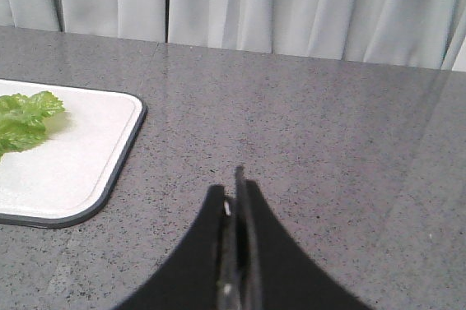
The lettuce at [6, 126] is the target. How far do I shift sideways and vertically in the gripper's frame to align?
Move the gripper 25.6 centimeters left and 11.6 centimeters down.

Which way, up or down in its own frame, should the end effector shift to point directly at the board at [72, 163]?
For pointing at the board at [72, 163], the required vertical shift in the tool frame is down.

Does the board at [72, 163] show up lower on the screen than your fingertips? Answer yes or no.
No.

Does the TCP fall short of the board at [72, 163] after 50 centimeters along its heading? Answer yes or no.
no

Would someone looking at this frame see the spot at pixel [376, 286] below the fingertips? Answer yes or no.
Yes.

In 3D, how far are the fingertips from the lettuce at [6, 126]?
approx 43.1 centimeters

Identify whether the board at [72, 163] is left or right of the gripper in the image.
The board at [72, 163]? left.

